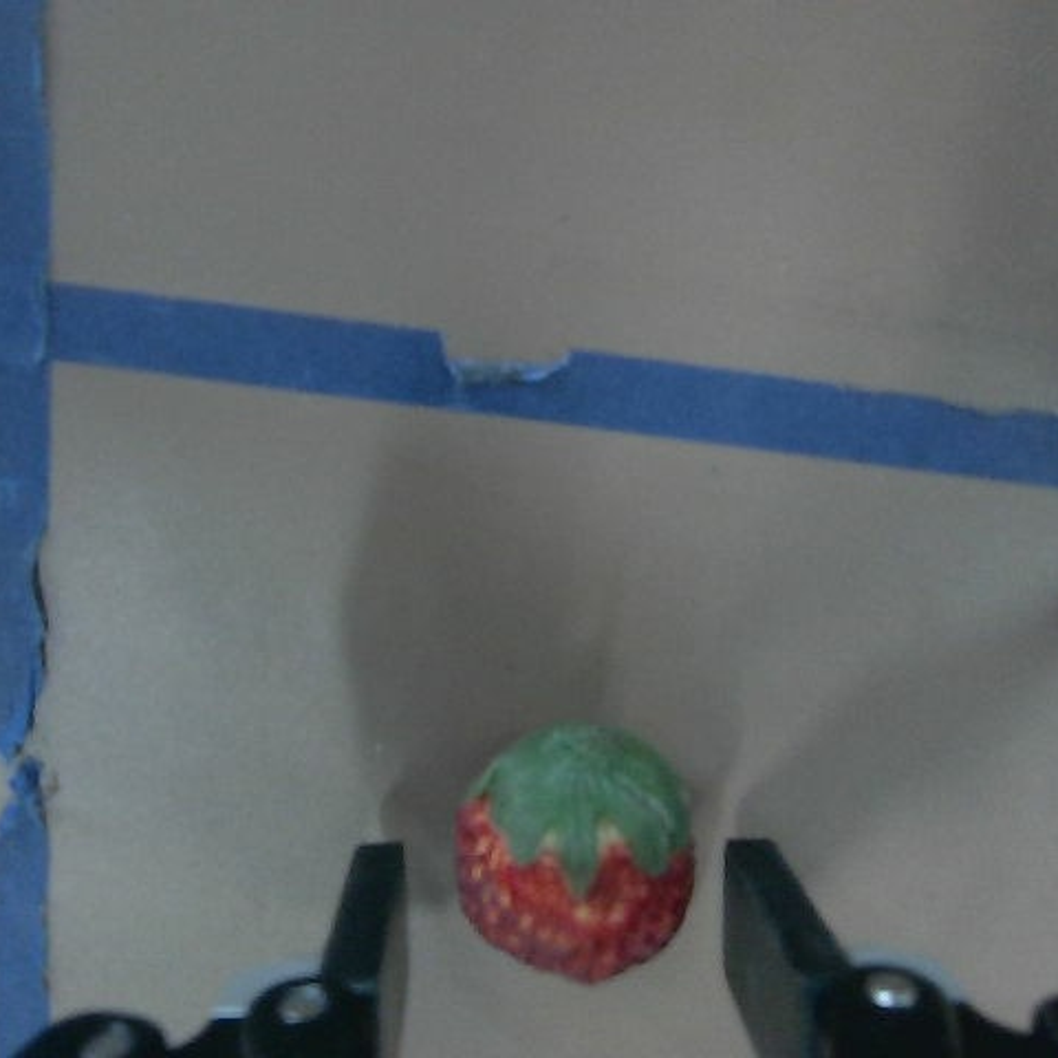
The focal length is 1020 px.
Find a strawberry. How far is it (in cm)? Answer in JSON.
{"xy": [574, 847], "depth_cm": 13.4}
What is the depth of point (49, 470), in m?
0.134
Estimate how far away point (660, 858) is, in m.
0.137
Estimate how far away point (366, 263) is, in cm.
12.6
